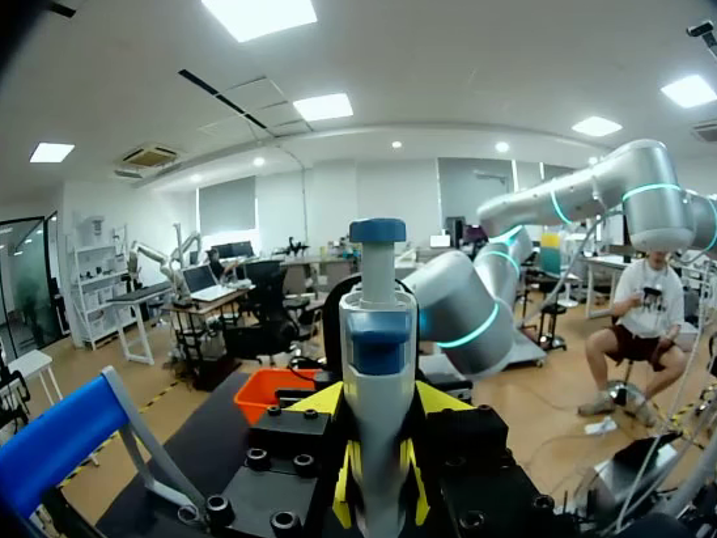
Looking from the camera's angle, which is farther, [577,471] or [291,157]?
[291,157]

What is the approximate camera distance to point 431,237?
510.9 cm

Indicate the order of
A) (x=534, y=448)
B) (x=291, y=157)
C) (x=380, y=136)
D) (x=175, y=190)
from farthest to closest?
1. (x=175, y=190)
2. (x=291, y=157)
3. (x=380, y=136)
4. (x=534, y=448)

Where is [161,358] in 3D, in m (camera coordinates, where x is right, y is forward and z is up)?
(-2.268, 2.465, -0.973)

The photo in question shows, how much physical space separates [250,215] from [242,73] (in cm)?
388.6

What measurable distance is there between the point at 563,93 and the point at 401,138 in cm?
241.3

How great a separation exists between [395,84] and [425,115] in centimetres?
98.7

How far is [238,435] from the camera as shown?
48.8 cm

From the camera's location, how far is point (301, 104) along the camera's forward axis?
257.5 centimetres

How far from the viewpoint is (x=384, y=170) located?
5059mm

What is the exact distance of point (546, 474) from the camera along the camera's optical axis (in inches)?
32.89

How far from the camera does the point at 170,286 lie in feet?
9.38

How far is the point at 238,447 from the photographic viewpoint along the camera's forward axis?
1.483 feet

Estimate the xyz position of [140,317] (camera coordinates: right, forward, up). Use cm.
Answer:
(-235.0, 226.9, -48.1)

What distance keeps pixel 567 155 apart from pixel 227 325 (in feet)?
19.40

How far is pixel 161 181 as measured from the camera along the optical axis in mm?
3942

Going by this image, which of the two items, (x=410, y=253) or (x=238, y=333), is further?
(x=410, y=253)

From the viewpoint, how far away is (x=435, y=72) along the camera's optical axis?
2048 mm

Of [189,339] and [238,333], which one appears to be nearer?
[238,333]

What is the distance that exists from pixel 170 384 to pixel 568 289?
5197 millimetres

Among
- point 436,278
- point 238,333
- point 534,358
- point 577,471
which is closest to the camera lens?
point 436,278

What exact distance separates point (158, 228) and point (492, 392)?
6053mm

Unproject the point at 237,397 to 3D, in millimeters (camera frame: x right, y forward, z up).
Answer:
(-262, 506, -268)
